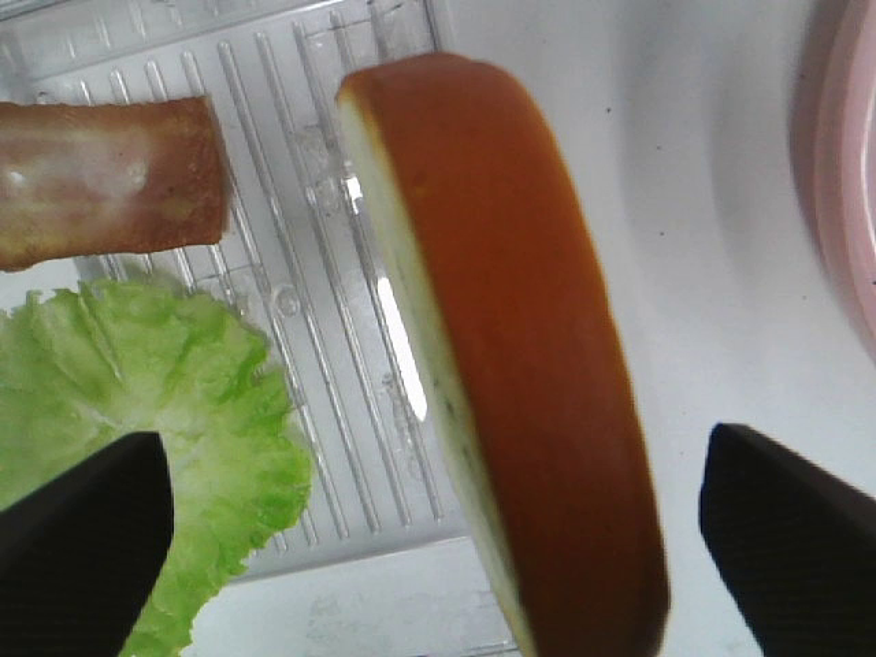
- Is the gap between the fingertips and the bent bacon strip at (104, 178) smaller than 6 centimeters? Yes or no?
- no
